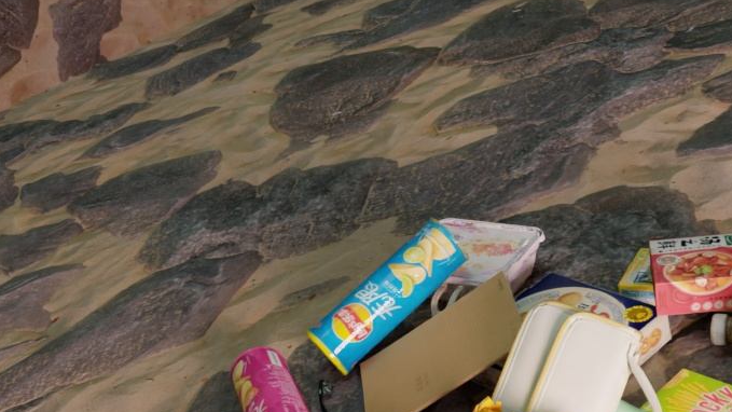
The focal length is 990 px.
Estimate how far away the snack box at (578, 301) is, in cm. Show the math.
Edges: (474, 379), (655, 353)
Actual size across the view ≈ 20.7 cm
Apparent size = sqrt((655 - 474)^2 + (379 - 353)^2) = 183 px
Distance = focal length * actual size / apparent size = 990 * 20.7 / 183 = 112.0 cm
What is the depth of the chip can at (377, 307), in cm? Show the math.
Edges: (325, 355), (453, 236)
Actual size across the view ≈ 21.3 cm
Apparent size = sqrt((453 - 325)^2 + (355 - 236)^2) = 175 px
Distance = focal length * actual size / apparent size = 990 * 21.3 / 175 = 120.5 cm
